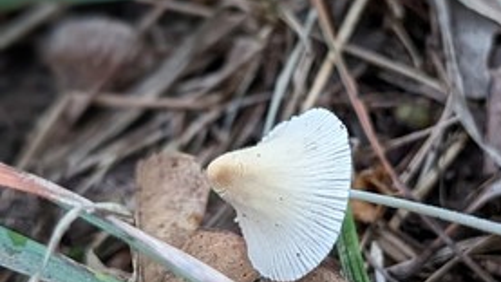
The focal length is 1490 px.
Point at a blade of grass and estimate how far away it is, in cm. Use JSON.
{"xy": [357, 266], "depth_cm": 19.6}
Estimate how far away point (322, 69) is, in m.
0.228
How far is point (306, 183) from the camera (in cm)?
18.9
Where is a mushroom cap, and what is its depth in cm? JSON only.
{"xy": [288, 192], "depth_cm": 18.9}
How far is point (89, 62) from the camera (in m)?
0.260
